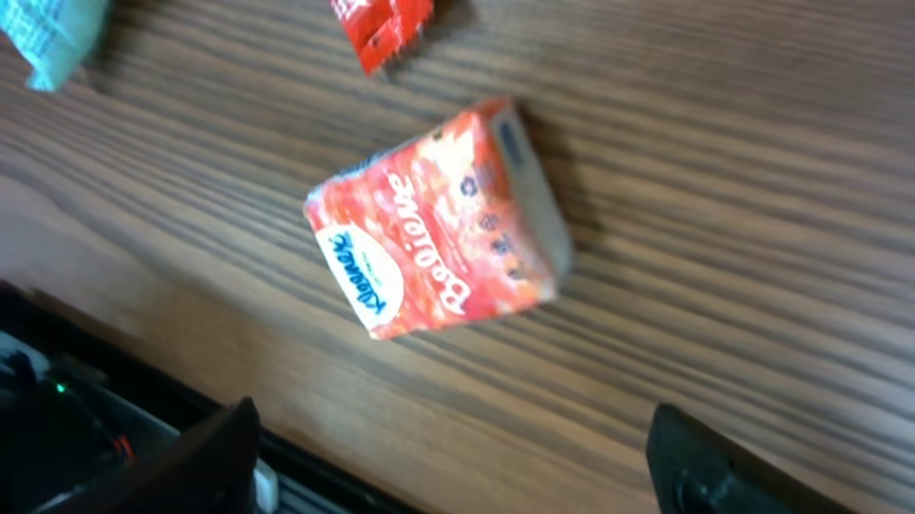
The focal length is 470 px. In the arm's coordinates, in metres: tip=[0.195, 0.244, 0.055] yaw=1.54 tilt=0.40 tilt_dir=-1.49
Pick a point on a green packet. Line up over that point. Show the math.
Green packet: at (52, 27)
Spot straight below the gripper: (509, 324)
Error right in the image ≈ -0.175 m
Error up in the image ≈ 0.072 m
Image right, in the arm's axes = (cos(yaw), sin(yaw)) = (cos(1.54), sin(1.54)) = (0.031, 1.000)
Image up, in the arm's axes = (-sin(yaw), cos(yaw)) = (-1.000, 0.031)
Move = error right × image right + error up × image up = -0.175 × (0.031, 1.000) + 0.072 × (-1.000, 0.031) = (-0.077, -0.173) m
New position = tip + move = (0.195, 0.244) + (-0.077, -0.173) = (0.118, 0.071) m
Distance to move = √((-0.077)² + (-0.173)²) = 0.189 m
Lined up already (within 0.02 m)? 0.189 ≥ 0.02, so no
